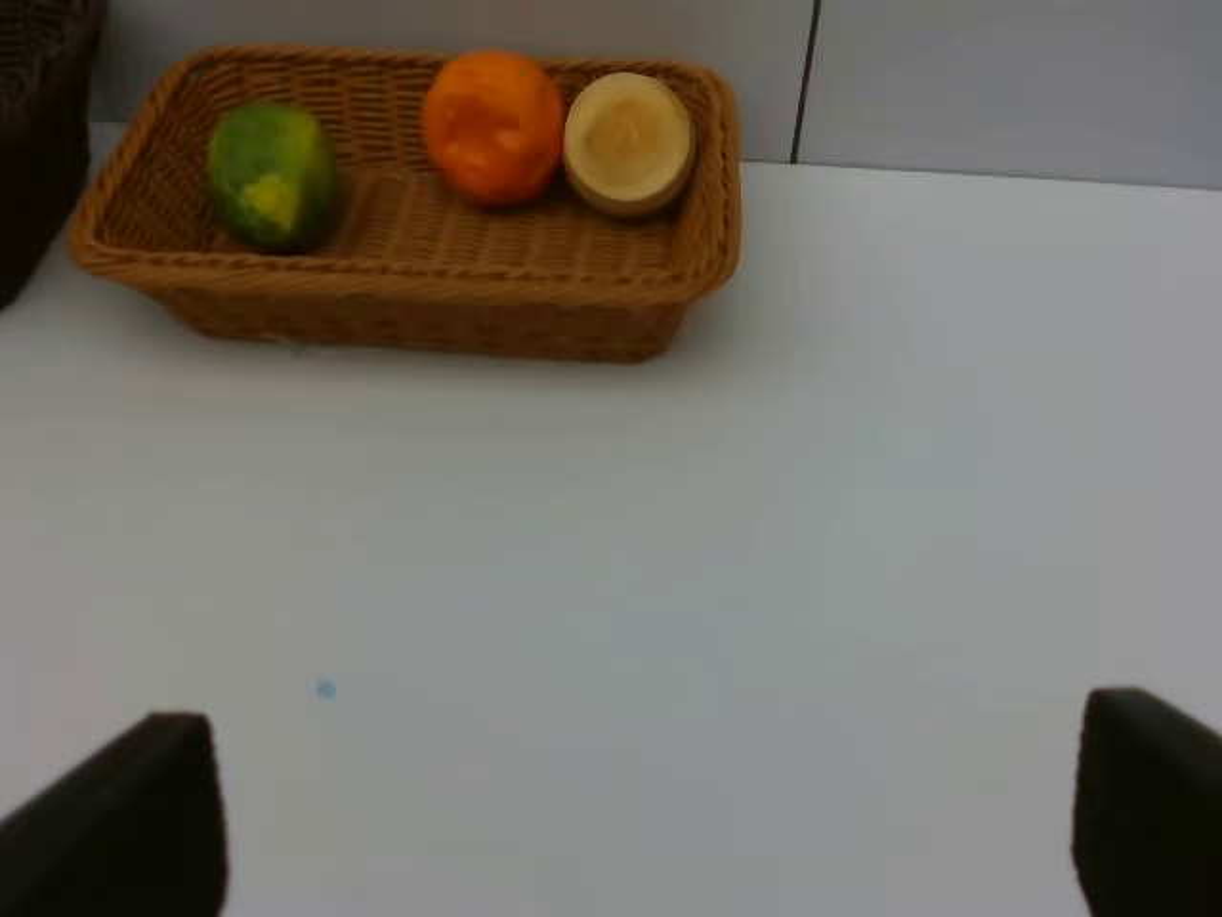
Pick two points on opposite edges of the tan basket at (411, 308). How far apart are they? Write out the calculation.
Physical size ≈ 29.3 cm
Opposite edges: (88, 186), (741, 216)
Apparent size = √((741 − 88)² + (216 − 186)²) = 654 px
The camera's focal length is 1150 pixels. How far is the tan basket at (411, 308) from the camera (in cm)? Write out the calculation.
Distance from the camera = focal length × physical size / apparent size = 1150 × 29.3 / 654 = 51.5 cm
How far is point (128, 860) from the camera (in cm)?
9.9
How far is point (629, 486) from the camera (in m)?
0.490
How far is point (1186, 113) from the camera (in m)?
0.600
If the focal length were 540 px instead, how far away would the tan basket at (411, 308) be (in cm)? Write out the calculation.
Distance from the camera = focal length × physical size / apparent size = 540 × 29.3 / 654 = 24.2 cm
